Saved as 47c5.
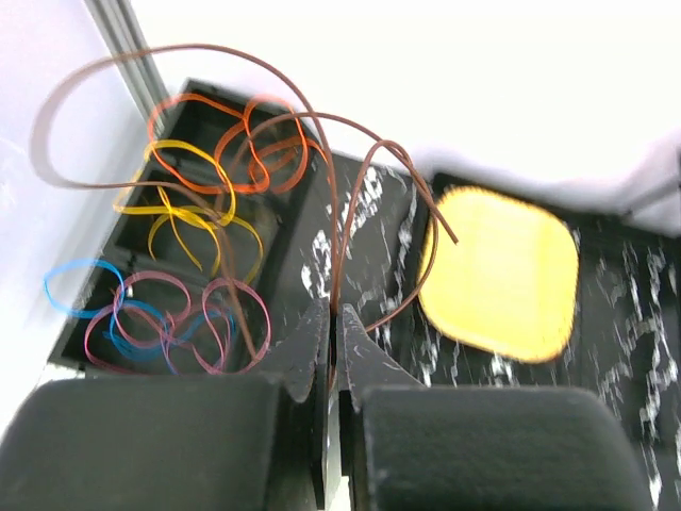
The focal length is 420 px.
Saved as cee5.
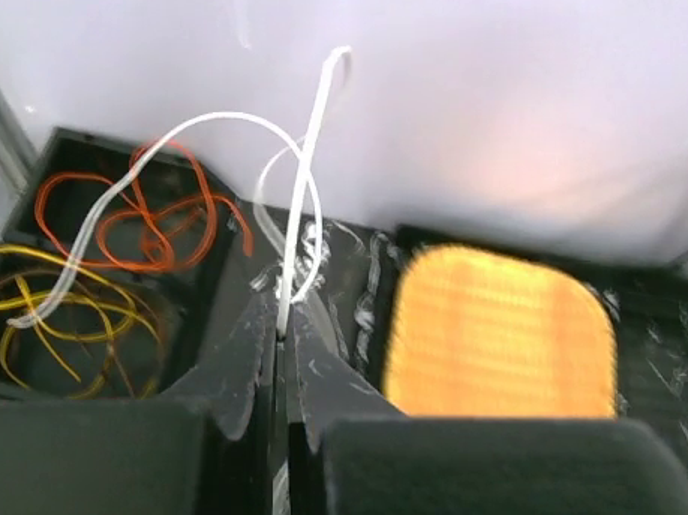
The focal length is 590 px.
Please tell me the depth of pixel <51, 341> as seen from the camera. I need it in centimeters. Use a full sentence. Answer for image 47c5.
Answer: Pixel <51, 341> has a depth from the camera of 50.4 cm.
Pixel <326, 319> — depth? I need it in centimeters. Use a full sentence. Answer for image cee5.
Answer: The distance from the camera to pixel <326, 319> comes out to 57.4 cm.
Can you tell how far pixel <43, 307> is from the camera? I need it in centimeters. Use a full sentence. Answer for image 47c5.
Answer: Pixel <43, 307> is at a depth of 47.1 cm.
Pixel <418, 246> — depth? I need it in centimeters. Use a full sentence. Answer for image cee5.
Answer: Pixel <418, 246> sits 56.1 cm from the camera.
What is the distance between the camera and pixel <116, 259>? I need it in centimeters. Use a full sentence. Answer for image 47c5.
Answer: The estimated depth of pixel <116, 259> from the camera is 43.8 cm.
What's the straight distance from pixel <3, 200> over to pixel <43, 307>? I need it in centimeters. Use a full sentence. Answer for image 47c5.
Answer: The 3D distance between pixel <3, 200> and pixel <43, 307> comes to 15.0 cm.
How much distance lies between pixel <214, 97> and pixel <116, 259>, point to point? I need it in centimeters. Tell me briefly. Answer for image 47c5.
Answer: Straight-line distance, pixel <214, 97> to pixel <116, 259>: 23.3 cm.
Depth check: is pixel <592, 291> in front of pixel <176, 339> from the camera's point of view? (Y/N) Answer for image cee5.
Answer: N
